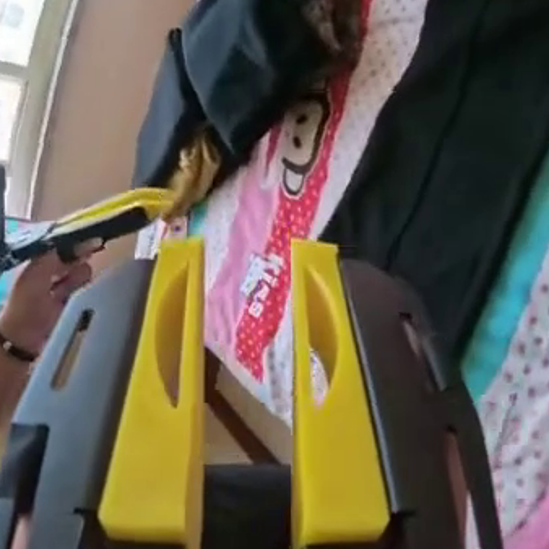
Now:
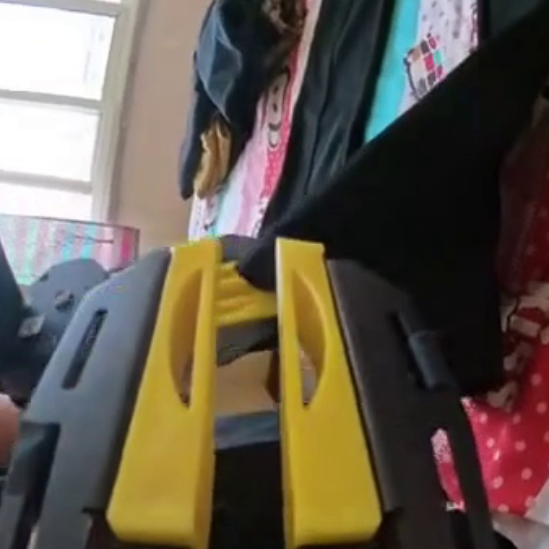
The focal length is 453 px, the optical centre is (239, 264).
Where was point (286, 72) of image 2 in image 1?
[322, 102]
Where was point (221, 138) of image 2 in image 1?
[208, 160]
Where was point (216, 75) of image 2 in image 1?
[225, 88]
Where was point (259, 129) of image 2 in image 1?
[263, 159]
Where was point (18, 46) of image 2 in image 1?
out of view
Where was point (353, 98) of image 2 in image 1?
[466, 198]
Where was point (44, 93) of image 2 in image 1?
out of view
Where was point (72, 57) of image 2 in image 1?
out of view
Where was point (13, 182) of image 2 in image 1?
out of view
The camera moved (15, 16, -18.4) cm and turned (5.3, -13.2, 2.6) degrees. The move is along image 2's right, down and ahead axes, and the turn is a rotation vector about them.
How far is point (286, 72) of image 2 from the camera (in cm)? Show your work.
In image 1: (322, 102)
Lens distortion: too large to triangulate
Depth: about 73.0 cm
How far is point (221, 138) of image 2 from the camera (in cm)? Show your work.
In image 1: (208, 160)
Lens distortion: small
Without the rotation = (208, 160) rotated by (-5.3, 13.2, -2.6) degrees = (309, 202)
Disparity in x = 309 - 221 = 88 px
Pixels from centre = 309 - 239 = 70 px
Depth = (focal length * move right - pixels from centre * move ahead) / disparity = (453 * 15 - 70 * (-18.4)) / 88 = (6795 - (-1288)) / 88 = 8083 / 88 = 91.9 cm
